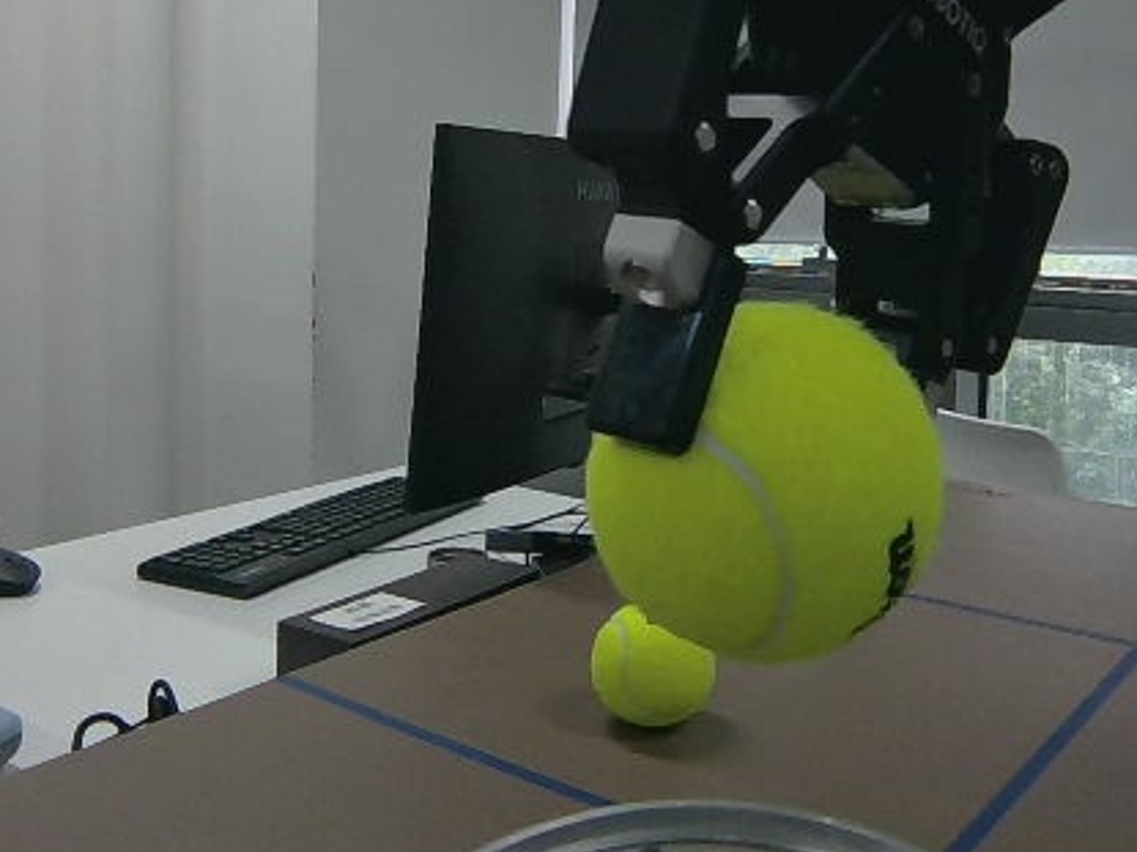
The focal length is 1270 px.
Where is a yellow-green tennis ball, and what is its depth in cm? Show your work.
Position in the image: (765, 543)
Endpoints: (646, 612), (905, 372)
Size in pixels = sqrt((905 - 646)^2 + (612 - 372)^2) = 353 px
Actual size ≈ 7.1 cm
Distance = focal length * actual size / size in pixels = 1270 * 7.1 / 353 = 25.5 cm
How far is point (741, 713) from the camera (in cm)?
72.1
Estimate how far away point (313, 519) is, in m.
1.425
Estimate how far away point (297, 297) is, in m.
2.431
